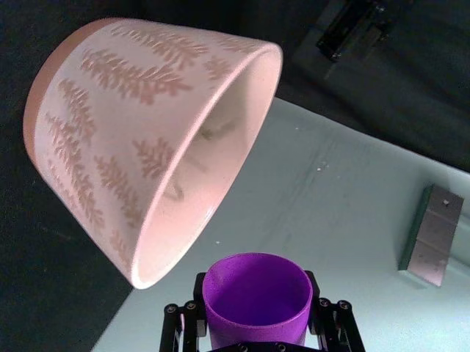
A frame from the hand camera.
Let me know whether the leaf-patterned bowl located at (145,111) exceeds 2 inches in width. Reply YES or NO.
YES

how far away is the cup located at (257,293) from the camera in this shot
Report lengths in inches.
6.5 inches

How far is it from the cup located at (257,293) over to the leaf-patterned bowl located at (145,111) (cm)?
11.9 centimeters

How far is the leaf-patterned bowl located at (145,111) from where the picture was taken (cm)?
9.9 centimeters

